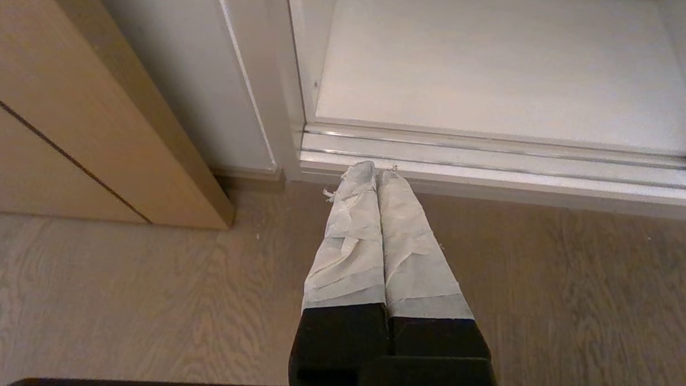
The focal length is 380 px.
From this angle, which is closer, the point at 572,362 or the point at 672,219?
the point at 572,362

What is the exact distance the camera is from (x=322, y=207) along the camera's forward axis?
794 millimetres

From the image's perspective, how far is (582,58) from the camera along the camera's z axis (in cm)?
87.3

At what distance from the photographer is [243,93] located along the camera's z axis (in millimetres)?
556

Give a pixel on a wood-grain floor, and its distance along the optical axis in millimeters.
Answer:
(135, 307), 704 millimeters

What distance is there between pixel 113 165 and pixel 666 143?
3.315ft

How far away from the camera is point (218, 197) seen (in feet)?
2.22

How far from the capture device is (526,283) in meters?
0.73

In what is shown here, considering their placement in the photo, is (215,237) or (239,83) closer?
(239,83)

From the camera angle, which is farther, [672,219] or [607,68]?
[607,68]

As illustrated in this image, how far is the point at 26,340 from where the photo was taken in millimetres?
679

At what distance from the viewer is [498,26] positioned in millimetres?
917

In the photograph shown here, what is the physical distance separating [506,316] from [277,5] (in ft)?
2.11

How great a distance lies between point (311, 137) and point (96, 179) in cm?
39.0

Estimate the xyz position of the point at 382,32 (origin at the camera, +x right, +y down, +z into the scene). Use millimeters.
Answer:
(92, -381, 907)

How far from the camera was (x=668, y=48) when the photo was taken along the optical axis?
89.3 centimetres

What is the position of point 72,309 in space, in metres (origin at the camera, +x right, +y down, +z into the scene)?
(-0.509, 0.220, 0.701)

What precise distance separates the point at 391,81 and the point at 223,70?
0.43 metres
